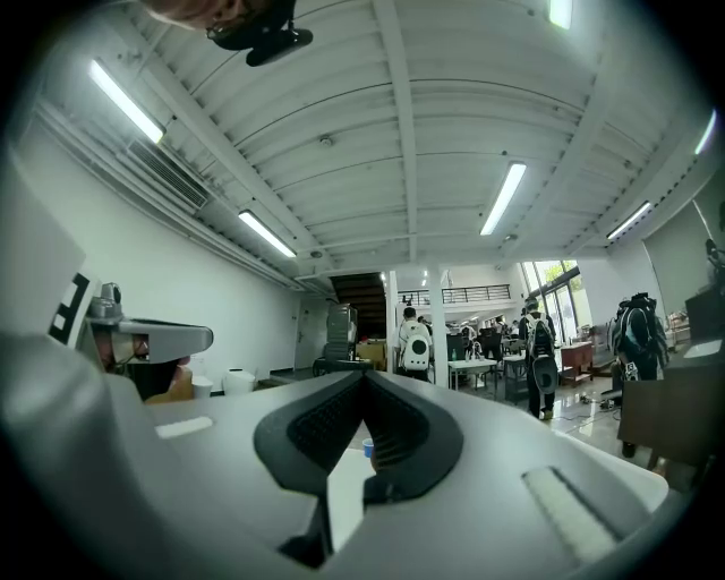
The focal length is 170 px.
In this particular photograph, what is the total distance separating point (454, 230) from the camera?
252.0cm

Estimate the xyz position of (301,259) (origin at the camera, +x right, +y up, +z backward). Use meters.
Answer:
(-1.351, 0.594, -3.501)

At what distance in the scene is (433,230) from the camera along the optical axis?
8.424 feet

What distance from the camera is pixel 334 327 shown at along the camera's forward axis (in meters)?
3.479

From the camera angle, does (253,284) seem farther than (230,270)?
Yes

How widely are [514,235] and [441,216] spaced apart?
3.642 feet

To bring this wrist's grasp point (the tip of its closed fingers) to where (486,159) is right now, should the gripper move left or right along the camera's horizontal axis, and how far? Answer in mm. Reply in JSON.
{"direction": "right", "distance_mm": 1272}

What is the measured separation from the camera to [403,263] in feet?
10.678

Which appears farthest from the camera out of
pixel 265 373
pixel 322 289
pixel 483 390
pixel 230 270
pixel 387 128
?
pixel 322 289

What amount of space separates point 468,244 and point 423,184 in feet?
5.658

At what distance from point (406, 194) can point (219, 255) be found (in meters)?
3.278

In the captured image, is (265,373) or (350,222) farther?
(265,373)

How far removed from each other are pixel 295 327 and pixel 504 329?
277.82 inches

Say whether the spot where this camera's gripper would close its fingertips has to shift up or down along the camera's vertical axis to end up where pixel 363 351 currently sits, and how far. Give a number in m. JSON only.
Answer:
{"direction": "down", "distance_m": 1.083}

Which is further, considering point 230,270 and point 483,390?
point 230,270

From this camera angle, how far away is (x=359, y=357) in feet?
9.516

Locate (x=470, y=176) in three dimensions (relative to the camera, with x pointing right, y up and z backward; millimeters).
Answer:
(1190, 1263, -1552)

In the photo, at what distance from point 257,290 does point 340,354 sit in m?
2.253

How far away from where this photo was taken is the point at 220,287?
2548mm

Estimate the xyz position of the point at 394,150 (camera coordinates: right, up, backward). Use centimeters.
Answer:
(28.6, 133.8, -138.7)

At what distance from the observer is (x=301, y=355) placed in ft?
15.075

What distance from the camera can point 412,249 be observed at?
2.839 metres

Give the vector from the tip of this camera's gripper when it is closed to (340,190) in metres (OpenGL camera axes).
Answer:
(-0.293, 1.222, -1.785)

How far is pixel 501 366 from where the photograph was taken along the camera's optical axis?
285.6 centimetres

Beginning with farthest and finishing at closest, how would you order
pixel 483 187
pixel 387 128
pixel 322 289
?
pixel 322 289 > pixel 483 187 > pixel 387 128

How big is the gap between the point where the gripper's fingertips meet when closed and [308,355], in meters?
5.393

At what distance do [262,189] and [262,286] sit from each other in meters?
2.465
